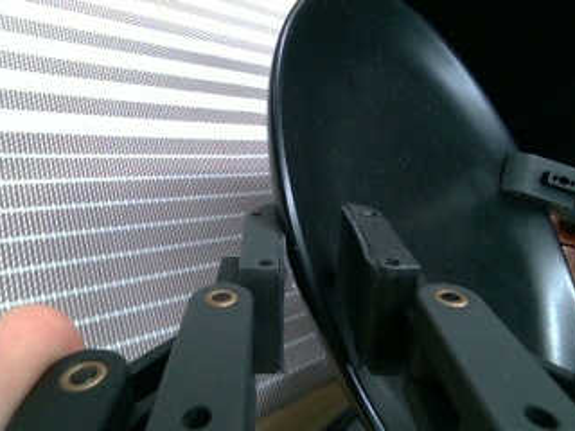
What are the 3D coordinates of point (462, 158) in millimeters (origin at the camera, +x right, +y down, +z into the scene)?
(97, -31, 217)

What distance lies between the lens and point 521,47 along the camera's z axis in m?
1.059

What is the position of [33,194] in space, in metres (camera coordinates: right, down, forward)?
(-0.108, -0.009, 0.162)

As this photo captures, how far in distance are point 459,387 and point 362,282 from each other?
3.2 cm

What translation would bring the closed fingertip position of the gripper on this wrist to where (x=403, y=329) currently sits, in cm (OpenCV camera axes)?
(1.7, 1.5, -3.5)

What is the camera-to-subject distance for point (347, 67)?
182 mm

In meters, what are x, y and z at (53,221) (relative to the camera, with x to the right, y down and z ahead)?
(-0.100, 0.003, 0.163)

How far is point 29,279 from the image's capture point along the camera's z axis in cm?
14.9

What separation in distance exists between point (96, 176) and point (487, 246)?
0.198m

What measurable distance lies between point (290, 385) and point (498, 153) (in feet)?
0.584

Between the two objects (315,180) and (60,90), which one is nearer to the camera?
(315,180)

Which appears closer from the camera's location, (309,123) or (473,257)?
(309,123)

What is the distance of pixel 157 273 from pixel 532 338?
0.602 feet

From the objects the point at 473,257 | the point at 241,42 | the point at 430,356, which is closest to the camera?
the point at 430,356

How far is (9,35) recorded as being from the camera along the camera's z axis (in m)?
0.184

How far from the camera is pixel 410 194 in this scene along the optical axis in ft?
0.615

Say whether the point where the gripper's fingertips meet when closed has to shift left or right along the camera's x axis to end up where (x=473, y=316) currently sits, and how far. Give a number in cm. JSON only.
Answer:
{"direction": "right", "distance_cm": 2.5}

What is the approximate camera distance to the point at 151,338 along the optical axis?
0.168 meters

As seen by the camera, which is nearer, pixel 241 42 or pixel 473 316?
pixel 473 316

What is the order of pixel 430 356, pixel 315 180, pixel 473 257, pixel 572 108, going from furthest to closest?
pixel 572 108 → pixel 473 257 → pixel 315 180 → pixel 430 356

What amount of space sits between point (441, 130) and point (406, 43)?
50 mm

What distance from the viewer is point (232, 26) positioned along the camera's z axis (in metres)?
0.292

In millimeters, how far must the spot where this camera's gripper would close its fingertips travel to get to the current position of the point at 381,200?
72

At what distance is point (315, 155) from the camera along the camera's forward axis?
0.147 meters

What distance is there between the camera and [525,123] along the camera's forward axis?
3.656 ft

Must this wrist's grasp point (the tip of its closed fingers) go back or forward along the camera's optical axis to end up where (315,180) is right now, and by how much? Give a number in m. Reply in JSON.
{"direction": "forward", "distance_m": 0.024}
